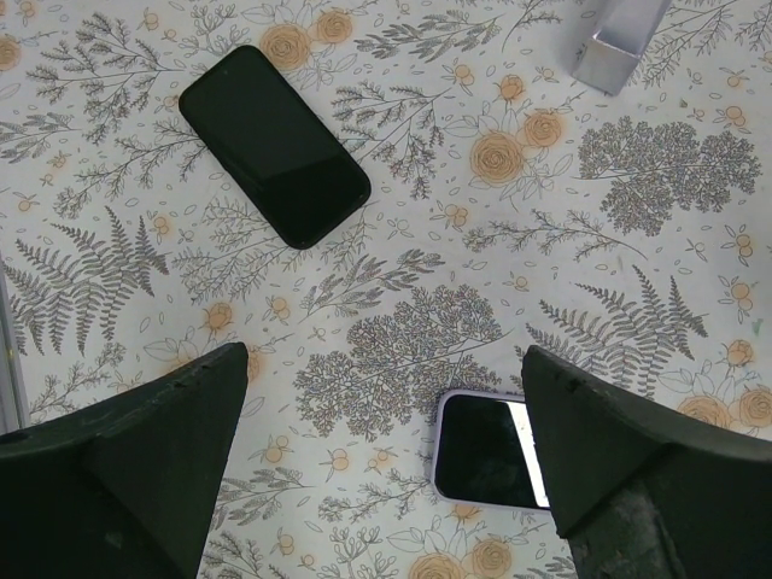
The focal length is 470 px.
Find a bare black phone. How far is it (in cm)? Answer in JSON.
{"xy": [272, 145], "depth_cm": 34.1}
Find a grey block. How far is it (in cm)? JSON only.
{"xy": [621, 41], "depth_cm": 30.3}
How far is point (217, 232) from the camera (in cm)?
34.7
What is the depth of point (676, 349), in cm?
33.1
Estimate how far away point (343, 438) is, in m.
0.332
